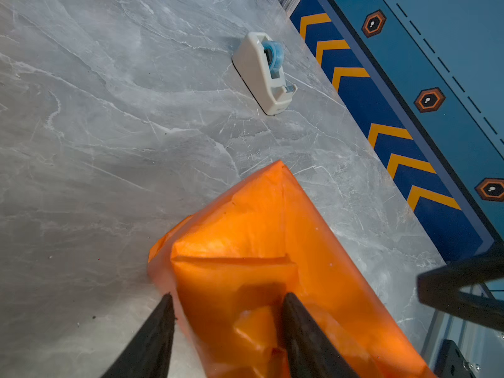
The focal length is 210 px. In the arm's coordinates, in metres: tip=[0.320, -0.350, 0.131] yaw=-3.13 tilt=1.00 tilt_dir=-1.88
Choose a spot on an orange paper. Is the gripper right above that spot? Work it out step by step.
Orange paper: at (258, 247)
Where the gripper would land: (227, 307)
Gap right in the image ≈ 0.009 m
Gap up in the image ≈ 0.023 m
Image right, in the arm's axes = (cos(yaw), sin(yaw)) = (cos(-3.13), sin(-3.13)) = (-1.000, -0.012)
Image up, in the arm's axes = (-sin(yaw), cos(yaw)) = (0.012, -1.000)
Move = gap right · image right + gap up · image up = 0.009 · (-1.000, -0.012) + 0.023 · (0.012, -1.000) = (-0.009, -0.023) m
Goal = tip + move = (0.320, -0.350) + (-0.009, -0.023) = (0.311, -0.373) m
Length of the move = √((-0.009)² + (-0.023)²) = 0.025 m
Lined up (within 0.02 m)? 0.025 ≥ 0.02, so no
